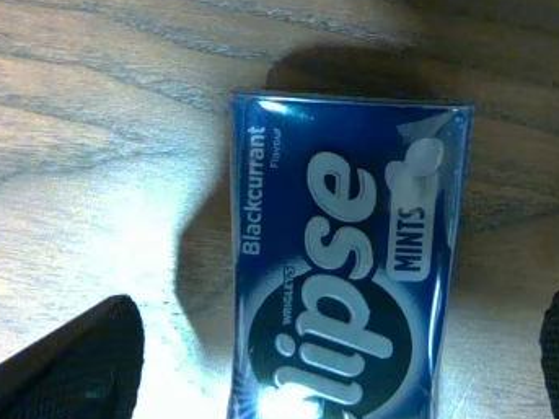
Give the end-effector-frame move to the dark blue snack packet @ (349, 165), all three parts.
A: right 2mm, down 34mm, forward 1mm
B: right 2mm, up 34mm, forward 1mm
B: right 2mm, up 34mm, forward 1mm
